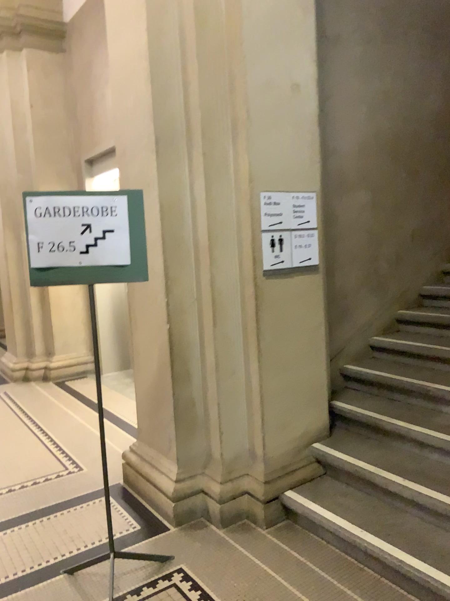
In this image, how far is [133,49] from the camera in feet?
9.36

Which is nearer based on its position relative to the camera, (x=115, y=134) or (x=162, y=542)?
(x=162, y=542)

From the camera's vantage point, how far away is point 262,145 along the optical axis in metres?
2.71

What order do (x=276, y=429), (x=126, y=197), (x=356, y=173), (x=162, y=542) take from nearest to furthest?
1. (x=126, y=197)
2. (x=162, y=542)
3. (x=276, y=429)
4. (x=356, y=173)

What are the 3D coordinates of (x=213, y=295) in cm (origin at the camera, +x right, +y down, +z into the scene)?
(-7, -2, 281)

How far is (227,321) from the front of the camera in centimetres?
284

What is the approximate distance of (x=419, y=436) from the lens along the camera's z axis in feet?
9.18

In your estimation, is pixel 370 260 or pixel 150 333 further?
pixel 370 260

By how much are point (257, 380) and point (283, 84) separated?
5.38 ft

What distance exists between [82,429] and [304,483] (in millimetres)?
2205

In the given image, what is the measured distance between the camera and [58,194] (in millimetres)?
2146

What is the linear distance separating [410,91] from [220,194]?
2.17 m

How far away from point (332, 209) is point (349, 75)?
96cm

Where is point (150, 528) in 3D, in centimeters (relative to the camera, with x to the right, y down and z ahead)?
(-42, 127, 279)

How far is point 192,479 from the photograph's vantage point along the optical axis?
294cm

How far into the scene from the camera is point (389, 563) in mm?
2191

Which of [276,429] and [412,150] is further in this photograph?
[412,150]

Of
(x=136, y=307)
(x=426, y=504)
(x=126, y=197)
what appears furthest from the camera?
(x=136, y=307)

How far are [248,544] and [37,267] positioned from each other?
1.74 metres

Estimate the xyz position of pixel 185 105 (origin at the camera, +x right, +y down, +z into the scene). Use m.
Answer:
(-0.22, -1.04, 2.71)

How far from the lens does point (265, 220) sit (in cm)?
274

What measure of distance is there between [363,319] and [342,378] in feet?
1.72

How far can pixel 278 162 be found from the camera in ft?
9.07
